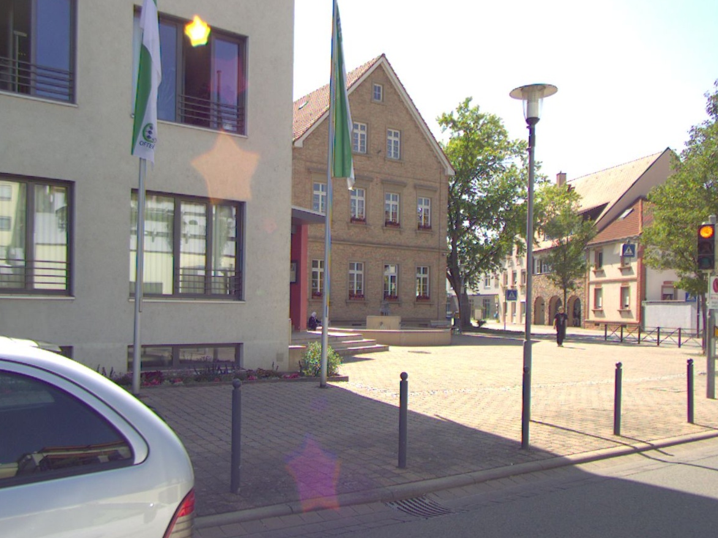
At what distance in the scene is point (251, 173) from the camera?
40.5 feet

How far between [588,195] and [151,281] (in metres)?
57.3

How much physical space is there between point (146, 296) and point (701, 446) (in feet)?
28.9

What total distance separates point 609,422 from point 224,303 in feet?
23.5

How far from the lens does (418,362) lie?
49.0 feet

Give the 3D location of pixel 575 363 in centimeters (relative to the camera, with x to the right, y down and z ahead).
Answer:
(569, 245, 1664)

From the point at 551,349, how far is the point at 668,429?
539 inches

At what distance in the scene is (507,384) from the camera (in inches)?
472

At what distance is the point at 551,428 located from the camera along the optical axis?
306 inches

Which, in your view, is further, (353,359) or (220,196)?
(353,359)

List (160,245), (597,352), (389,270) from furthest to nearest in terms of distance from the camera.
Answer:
(389,270), (597,352), (160,245)

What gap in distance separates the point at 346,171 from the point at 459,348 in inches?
436

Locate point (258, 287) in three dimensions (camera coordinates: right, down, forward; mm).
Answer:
(-2093, 381, 12372)

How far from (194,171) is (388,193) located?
25.7 metres

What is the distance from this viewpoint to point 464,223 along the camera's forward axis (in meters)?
48.7

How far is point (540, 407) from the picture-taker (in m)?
9.32

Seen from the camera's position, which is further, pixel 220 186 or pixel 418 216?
pixel 418 216

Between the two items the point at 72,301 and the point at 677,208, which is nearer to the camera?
the point at 72,301

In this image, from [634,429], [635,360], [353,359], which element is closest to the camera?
[634,429]

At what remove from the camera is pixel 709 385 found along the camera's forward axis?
42.6 feet

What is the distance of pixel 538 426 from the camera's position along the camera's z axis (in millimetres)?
7877

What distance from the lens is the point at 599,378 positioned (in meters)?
13.6

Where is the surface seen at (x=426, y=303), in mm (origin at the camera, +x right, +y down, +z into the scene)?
(4112, 2055, 37971)
